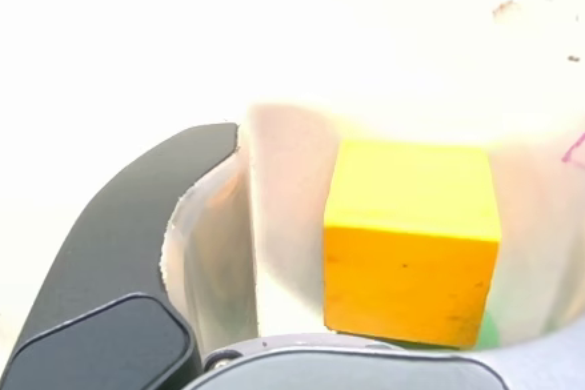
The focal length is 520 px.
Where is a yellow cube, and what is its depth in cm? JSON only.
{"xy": [409, 237], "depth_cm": 12.3}
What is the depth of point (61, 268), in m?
0.080
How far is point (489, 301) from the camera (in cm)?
17.5
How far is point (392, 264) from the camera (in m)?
0.128
